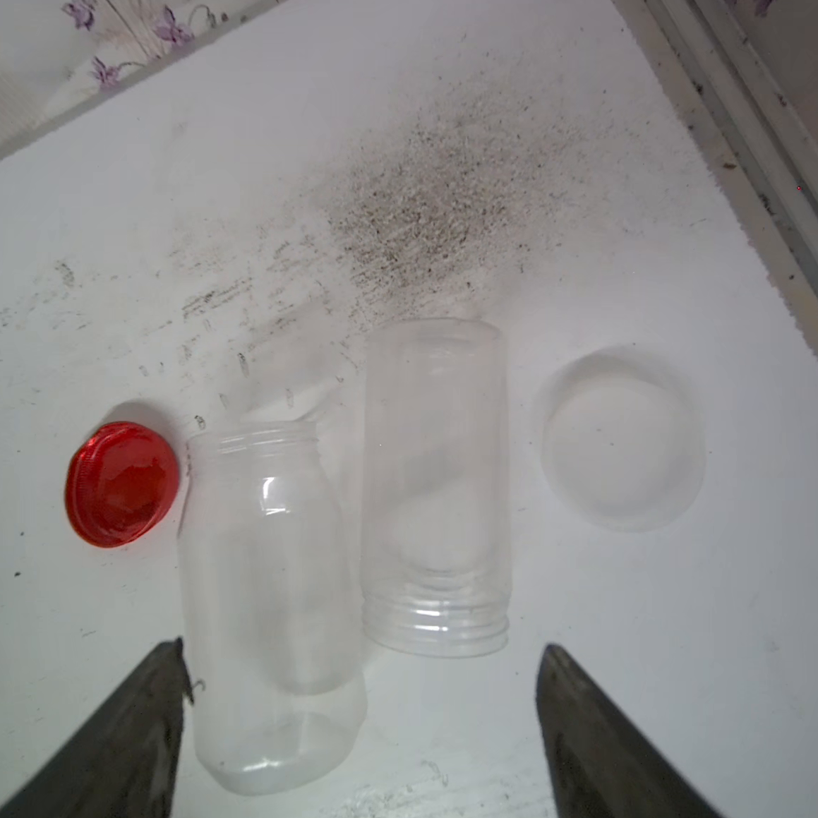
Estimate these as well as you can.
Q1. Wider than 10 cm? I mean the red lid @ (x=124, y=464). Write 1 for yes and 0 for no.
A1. 0

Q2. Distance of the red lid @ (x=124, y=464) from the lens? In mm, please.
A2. 269 mm

